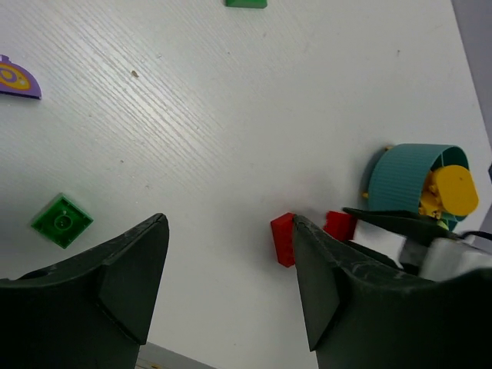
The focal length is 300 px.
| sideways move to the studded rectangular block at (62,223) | left: 5 in |
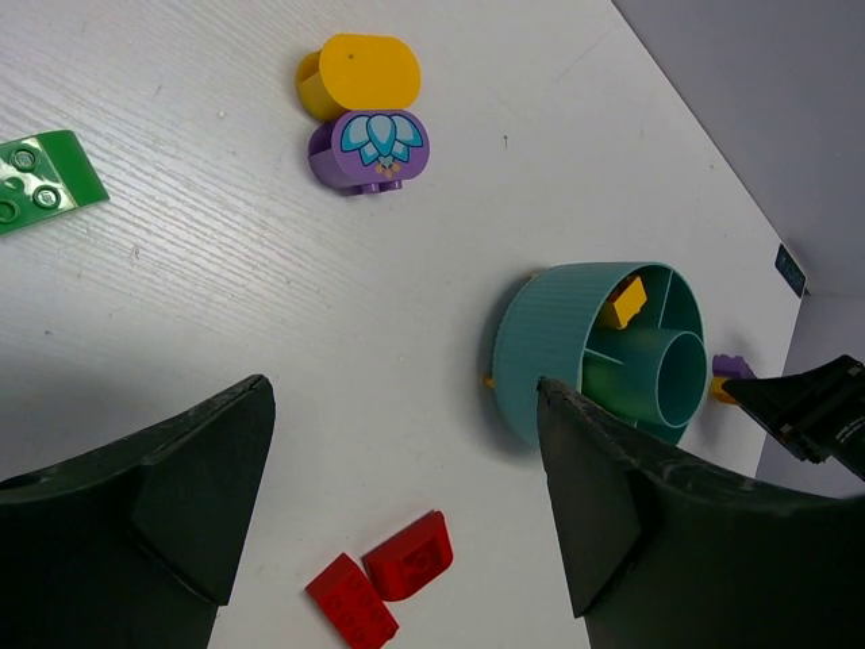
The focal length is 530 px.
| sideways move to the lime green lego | left: 6 in |
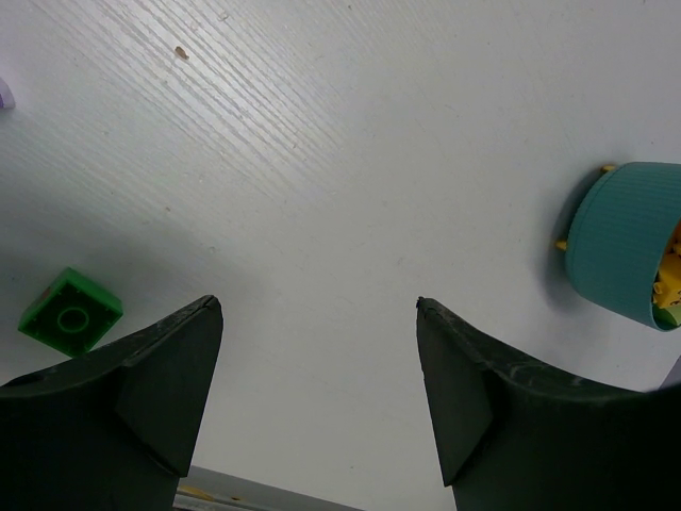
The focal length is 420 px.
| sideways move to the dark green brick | left: 5 in |
